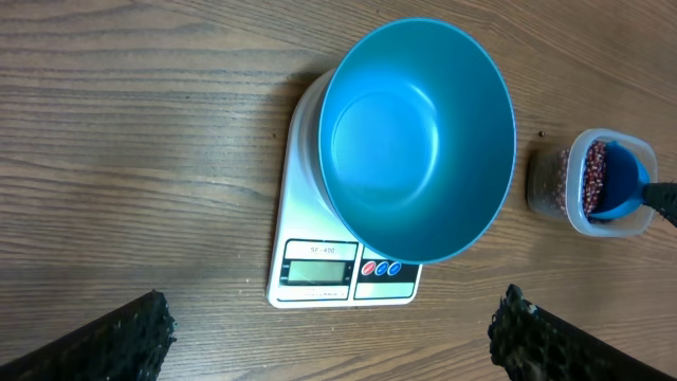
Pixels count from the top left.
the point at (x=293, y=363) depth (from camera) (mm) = 313
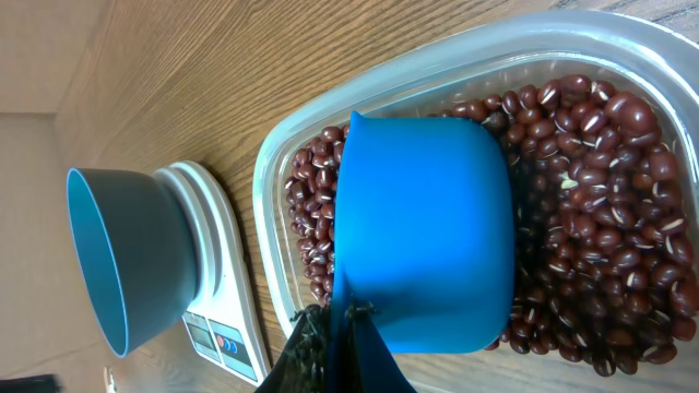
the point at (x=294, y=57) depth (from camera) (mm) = 238
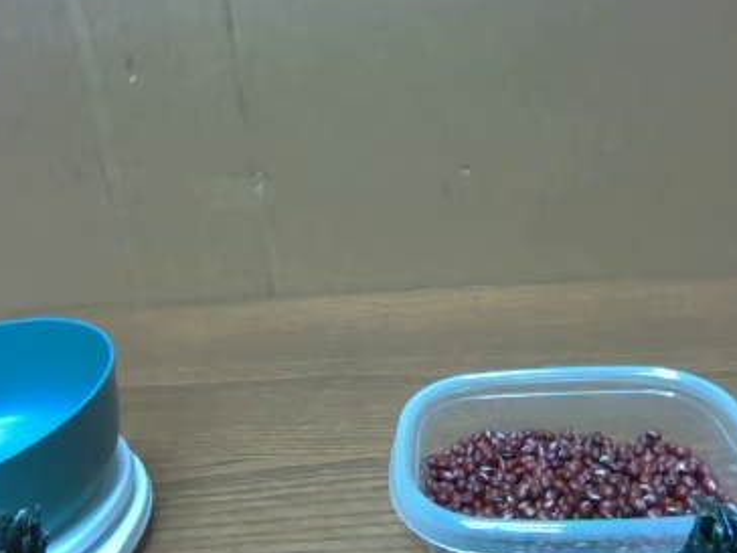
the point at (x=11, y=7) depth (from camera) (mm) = 575
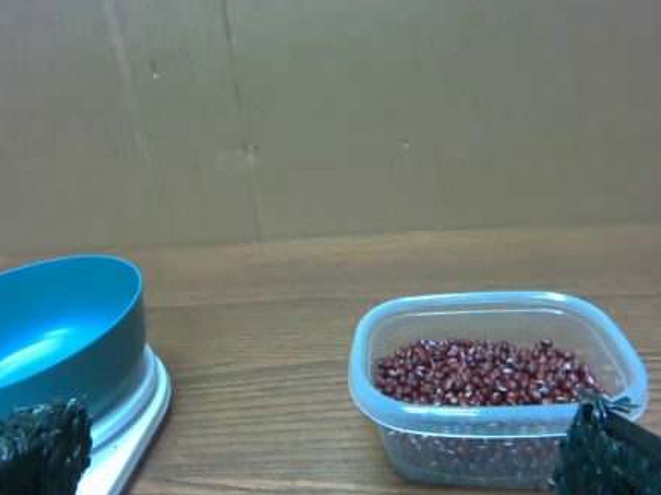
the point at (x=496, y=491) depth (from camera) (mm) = 284
